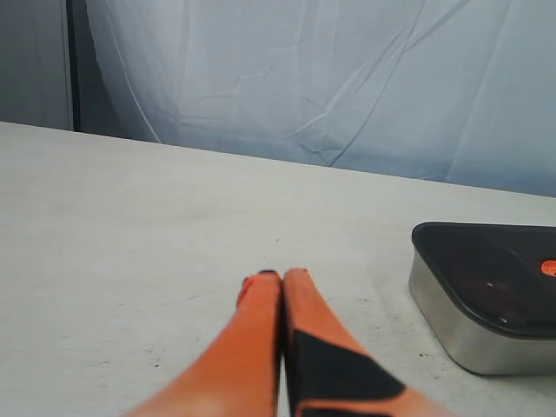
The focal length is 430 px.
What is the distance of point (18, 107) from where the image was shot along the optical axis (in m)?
0.873

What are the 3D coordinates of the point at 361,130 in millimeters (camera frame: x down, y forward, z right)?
(-100, 740, 148)

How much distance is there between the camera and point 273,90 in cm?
70.1

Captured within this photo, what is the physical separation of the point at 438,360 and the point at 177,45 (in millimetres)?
555

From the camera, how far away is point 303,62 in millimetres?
681

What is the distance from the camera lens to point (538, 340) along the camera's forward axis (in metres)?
0.334

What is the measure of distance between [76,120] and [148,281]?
2.258ft

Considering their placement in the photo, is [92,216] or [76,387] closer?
[76,387]

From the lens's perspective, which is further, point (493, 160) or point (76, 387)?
point (493, 160)

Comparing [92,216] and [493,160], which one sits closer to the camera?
[92,216]

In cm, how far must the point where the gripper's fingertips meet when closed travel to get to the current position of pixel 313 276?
33.7

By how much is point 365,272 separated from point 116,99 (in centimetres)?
53.1

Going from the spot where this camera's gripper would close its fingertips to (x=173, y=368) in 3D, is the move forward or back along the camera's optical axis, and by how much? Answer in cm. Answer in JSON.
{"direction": "forward", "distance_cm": 20.5}

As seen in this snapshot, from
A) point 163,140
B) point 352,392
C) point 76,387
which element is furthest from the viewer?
point 163,140

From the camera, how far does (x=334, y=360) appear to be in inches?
2.91

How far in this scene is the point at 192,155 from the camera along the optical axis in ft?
2.200

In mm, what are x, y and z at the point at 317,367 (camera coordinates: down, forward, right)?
(30, 72, 7)

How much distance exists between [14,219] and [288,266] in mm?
296

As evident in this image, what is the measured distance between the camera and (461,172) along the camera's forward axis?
780 mm

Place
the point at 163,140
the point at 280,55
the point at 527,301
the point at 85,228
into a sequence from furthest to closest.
the point at 163,140, the point at 280,55, the point at 85,228, the point at 527,301

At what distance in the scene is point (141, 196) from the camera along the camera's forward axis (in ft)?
1.762

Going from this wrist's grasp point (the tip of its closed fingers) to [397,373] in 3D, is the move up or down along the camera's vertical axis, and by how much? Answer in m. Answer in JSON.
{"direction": "down", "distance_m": 0.120}

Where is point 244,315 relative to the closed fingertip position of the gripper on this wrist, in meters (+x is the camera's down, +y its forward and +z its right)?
(-0.005, -0.029, -0.008)

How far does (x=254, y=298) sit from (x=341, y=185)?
576mm

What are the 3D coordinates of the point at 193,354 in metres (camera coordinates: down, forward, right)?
(0.131, 0.340, -0.066)

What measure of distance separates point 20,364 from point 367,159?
600 mm

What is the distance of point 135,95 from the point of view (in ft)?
2.368
